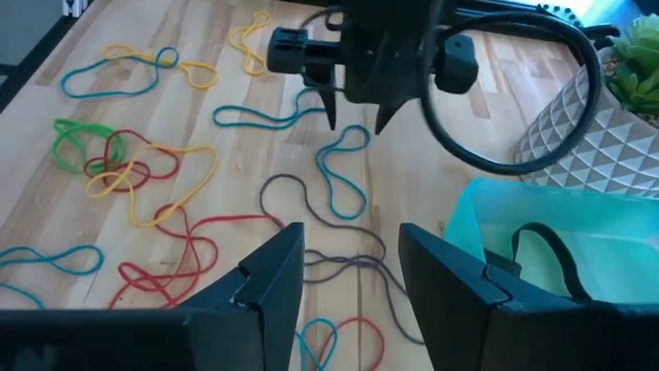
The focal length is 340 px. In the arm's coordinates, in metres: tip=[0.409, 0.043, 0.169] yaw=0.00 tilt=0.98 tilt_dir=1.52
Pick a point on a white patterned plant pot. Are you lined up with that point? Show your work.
White patterned plant pot: at (610, 165)
Going straight down, the gripper lands at: (323, 344)
Error right in the picture: about 0.243 m
Error up in the picture: about 0.133 m
Picture right, in the arm's axes = (cos(yaw), sin(yaw)) = (cos(0.00), sin(0.00)) = (1.000, 0.000)
Picture up, in the arm's axes = (-sin(yaw), cos(yaw)) = (0.000, 1.000)
Move = error right * picture right + error up * picture up = 0.243 * (1.000, 0.000) + 0.133 * (0.000, 1.000) = (0.243, 0.133) m
New position = tip + move = (0.409, 0.043) + (0.243, 0.133) = (0.652, 0.176) m
Distance to move = sqrt(0.243^2 + 0.133^2) = 0.277 m
Lined up (within 0.02 m)? 0.277 >= 0.02, so no
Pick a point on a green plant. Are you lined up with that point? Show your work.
Green plant: at (632, 82)
Going straight down, the gripper lands at: (323, 344)
Error right in the picture: about 0.243 m
Error up in the picture: about 0.177 m
Picture right, in the arm's axes = (cos(yaw), sin(yaw)) = (cos(0.00), sin(0.00)) = (1.000, 0.000)
Picture up, in the arm's axes = (-sin(yaw), cos(yaw)) = (0.000, 1.000)
Move = error right * picture right + error up * picture up = 0.243 * (1.000, 0.000) + 0.177 * (0.000, 1.000) = (0.243, 0.177) m
New position = tip + move = (0.409, 0.043) + (0.243, 0.177) = (0.652, 0.220) m
Distance to move = sqrt(0.243^2 + 0.177^2) = 0.301 m
Lined up (within 0.02 m)? 0.301 >= 0.02, so no
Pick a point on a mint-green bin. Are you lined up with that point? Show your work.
Mint-green bin: at (604, 225)
Going straight down, the gripper lands at: (323, 344)
Error right in the picture: about 0.283 m
Error up in the picture: about 0.113 m
Picture right, in the arm's axes = (cos(yaw), sin(yaw)) = (cos(0.00), sin(0.00)) = (1.000, 0.000)
Picture up, in the arm's axes = (-sin(yaw), cos(yaw)) = (0.000, 1.000)
Move = error right * picture right + error up * picture up = 0.283 * (1.000, 0.000) + 0.113 * (0.000, 1.000) = (0.283, 0.113) m
New position = tip + move = (0.409, 0.043) + (0.283, 0.113) = (0.692, 0.156) m
Distance to move = sqrt(0.283^2 + 0.113^2) = 0.305 m
Lined up (within 0.02 m)? 0.305 >= 0.02, so no
